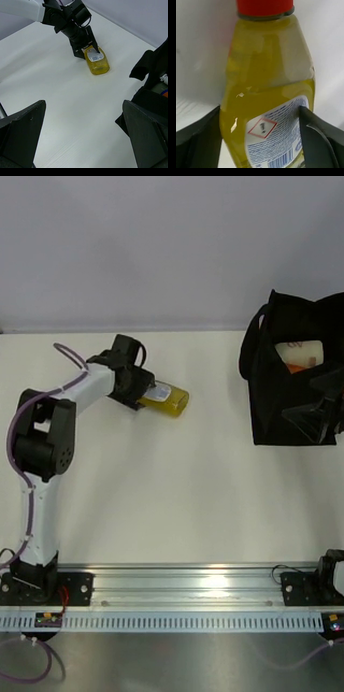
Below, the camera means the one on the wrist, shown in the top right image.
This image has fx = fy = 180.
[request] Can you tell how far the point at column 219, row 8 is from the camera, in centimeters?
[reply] I'd estimate 11.0 centimeters.
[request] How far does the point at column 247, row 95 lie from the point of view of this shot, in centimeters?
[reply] 11.4 centimeters from the camera.
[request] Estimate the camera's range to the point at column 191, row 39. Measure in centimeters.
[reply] Roughly 11.3 centimeters from the viewpoint.
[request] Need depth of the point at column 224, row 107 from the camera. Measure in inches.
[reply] Maybe 4.7 inches.
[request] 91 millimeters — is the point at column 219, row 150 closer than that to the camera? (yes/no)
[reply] no
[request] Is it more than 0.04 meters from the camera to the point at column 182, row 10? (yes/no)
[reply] yes
